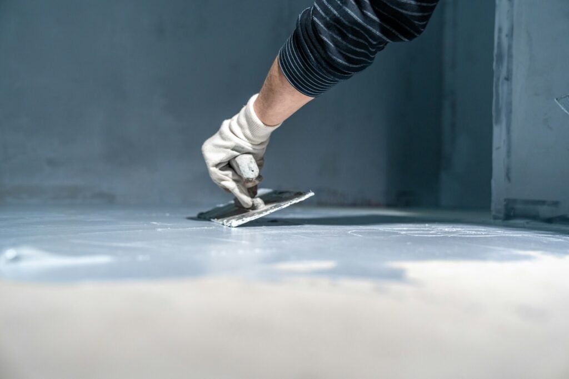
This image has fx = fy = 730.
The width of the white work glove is 0.12 m.
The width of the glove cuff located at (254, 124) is 0.08 m.
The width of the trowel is 0.13 m.
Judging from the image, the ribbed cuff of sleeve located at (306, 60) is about 0.14 m long.
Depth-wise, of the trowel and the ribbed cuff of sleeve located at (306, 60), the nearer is the ribbed cuff of sleeve.
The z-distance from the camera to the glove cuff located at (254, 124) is 1.38 m.
